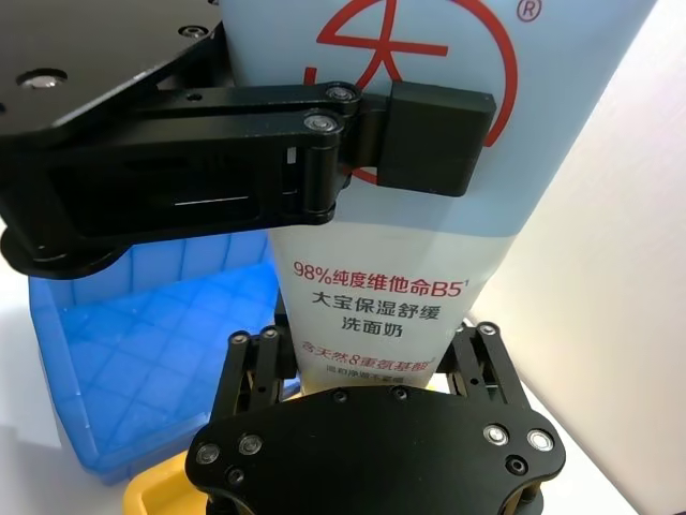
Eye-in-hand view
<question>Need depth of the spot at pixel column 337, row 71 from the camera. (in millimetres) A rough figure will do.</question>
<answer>That's 77 millimetres.</answer>
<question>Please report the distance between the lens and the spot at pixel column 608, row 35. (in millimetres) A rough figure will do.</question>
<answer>Looks like 68 millimetres.</answer>
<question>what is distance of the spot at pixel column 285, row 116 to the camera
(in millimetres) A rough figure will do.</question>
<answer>It's 70 millimetres away.</answer>
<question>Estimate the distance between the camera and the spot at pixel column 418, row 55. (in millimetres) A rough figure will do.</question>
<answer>About 73 millimetres.</answer>
